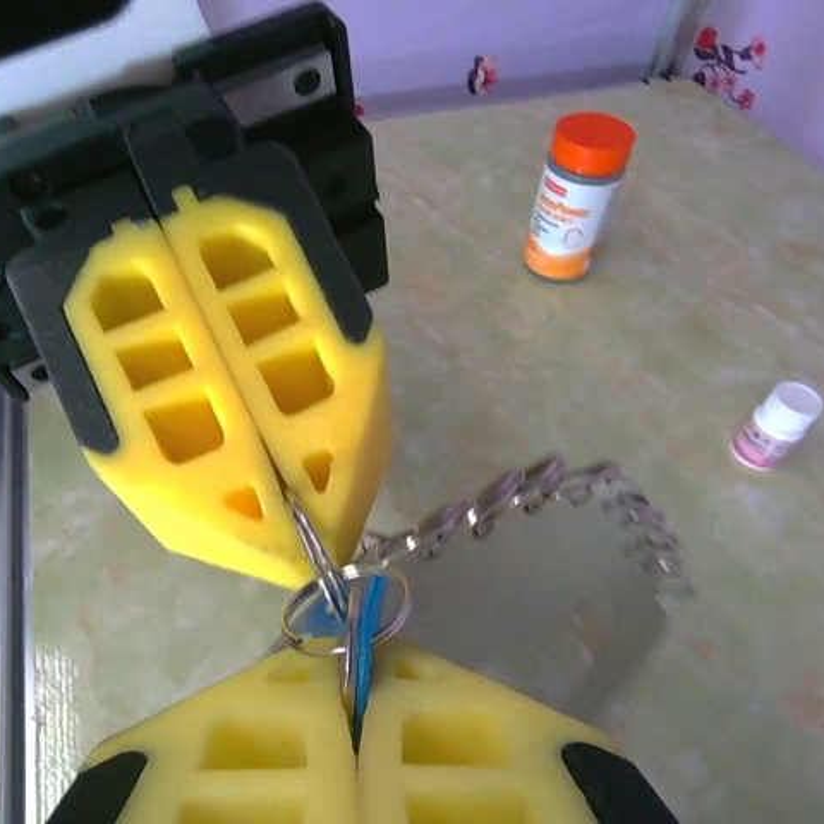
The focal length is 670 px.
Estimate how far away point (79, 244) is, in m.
0.112
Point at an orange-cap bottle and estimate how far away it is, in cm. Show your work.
Location: (594, 141)
Opposite edges: (554, 281), (600, 113)
Size in the image = √((600 − 554)² + (281 − 113)²) = 174 px
Actual size ≈ 11.5 cm
Depth = focal length × actual size ÷ size in the image = 670 × 11.5 ÷ 174 = 44.3 cm
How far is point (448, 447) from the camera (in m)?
0.404
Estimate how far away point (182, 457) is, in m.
0.110
